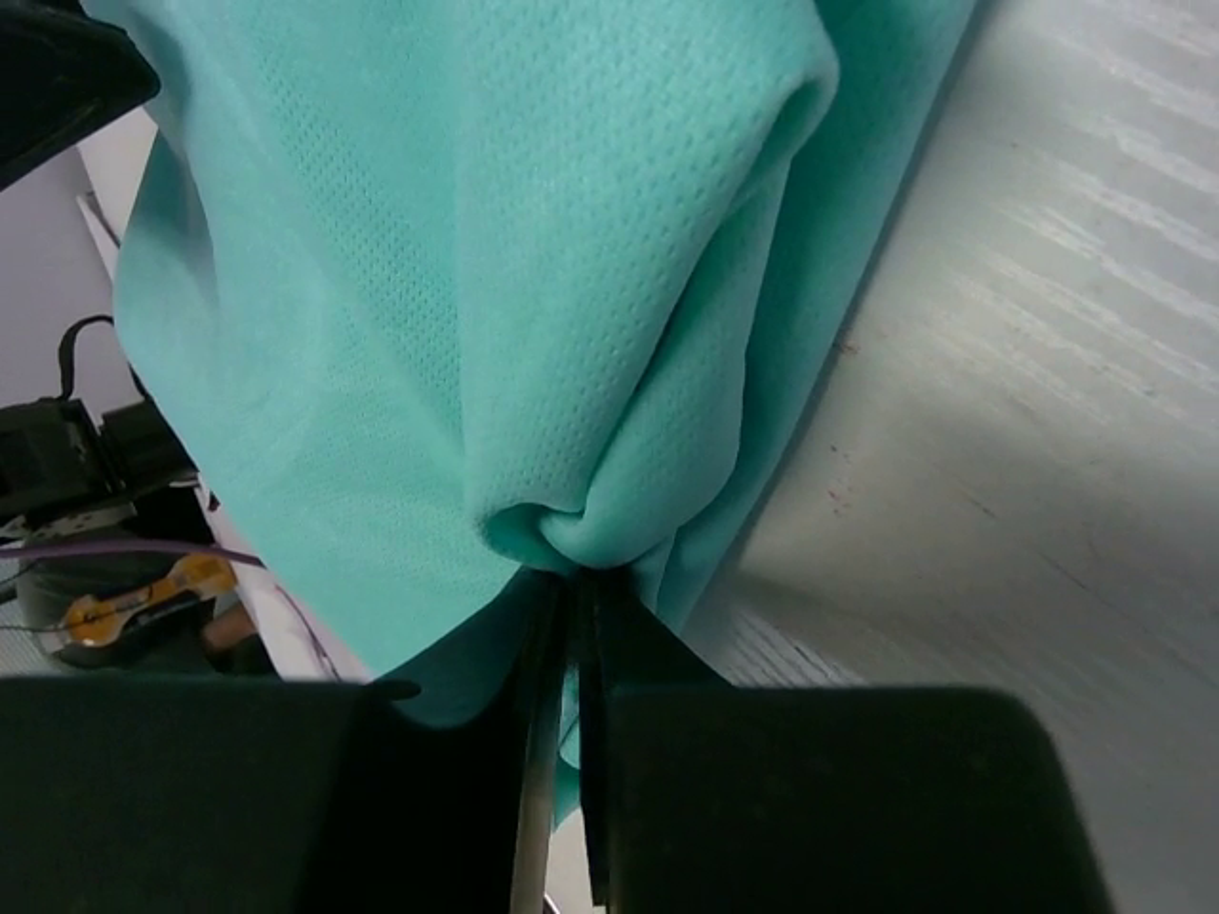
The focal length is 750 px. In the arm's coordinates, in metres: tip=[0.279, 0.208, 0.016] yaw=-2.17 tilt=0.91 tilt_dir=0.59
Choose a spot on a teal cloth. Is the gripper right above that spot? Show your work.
Teal cloth: pixel (488, 280)
Going straight down, the gripper lands at: (605, 537)
Error right in the picture ≈ 0.011 m, after correcting for the viewing angle (in raw pixels, the point is left of the landing spot)
Error up in the picture ≈ 0.063 m
Picture right, in the arm's axes = (cos(yaw), sin(yaw)) = (cos(-2.17), sin(-2.17)) = (-0.564, -0.826)
Picture up, in the arm's axes = (-sin(yaw), cos(yaw)) = (0.826, -0.564)
Move = error right × picture right + error up × picture up = 0.011 × (-0.564, -0.826) + 0.063 × (0.826, -0.564) = (0.046, -0.045) m
New position = tip + move = (0.279, 0.208) + (0.046, -0.045) = (0.325, 0.163) m
Distance to move = √(0.046² + (-0.045)²) = 0.064 m
Lined up (within 0.02 m)? 0.064 ≥ 0.02, so no
